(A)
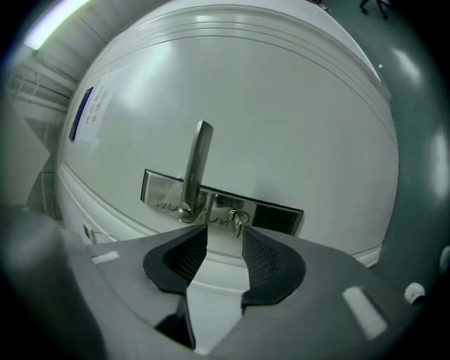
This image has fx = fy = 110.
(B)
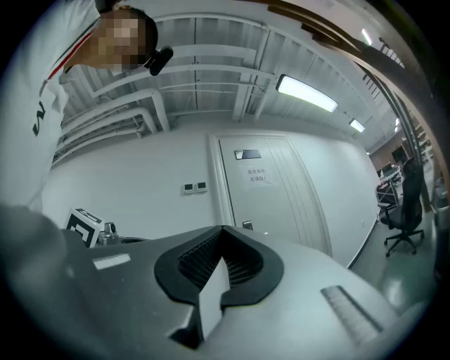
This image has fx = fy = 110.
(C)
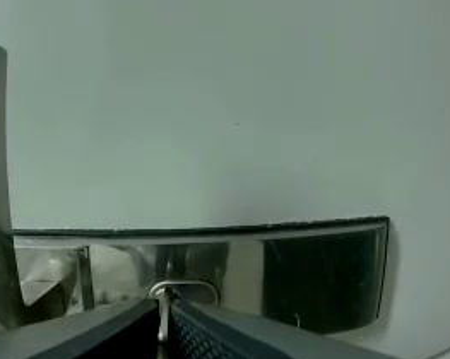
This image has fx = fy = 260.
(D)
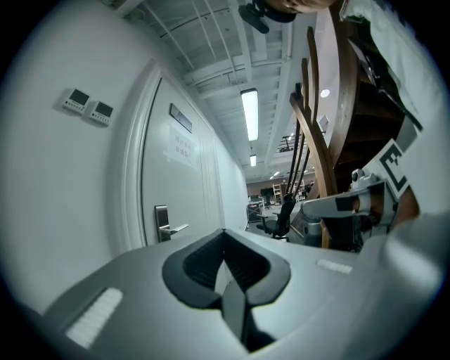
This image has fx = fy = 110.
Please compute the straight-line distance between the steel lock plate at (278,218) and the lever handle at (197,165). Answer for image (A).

approximately 16cm

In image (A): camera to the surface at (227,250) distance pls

approximately 17cm

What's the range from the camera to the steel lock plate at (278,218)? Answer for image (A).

approximately 17cm

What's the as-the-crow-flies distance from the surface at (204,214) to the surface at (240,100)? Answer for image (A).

approximately 21cm

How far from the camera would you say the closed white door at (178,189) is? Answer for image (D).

approximately 59cm

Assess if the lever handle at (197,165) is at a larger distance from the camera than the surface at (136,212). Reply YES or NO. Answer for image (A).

NO

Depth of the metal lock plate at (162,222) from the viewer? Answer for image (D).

approximately 42cm

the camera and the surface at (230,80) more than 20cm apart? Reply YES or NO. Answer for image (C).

NO

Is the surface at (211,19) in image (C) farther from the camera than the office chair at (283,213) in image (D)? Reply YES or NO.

NO

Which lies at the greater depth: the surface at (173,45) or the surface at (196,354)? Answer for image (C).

the surface at (173,45)

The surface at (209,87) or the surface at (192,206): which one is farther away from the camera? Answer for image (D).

the surface at (209,87)

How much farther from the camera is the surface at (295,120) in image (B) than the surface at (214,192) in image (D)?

40cm

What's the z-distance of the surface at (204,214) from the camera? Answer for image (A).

approximately 17cm

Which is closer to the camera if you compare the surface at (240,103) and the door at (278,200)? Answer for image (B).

the door at (278,200)

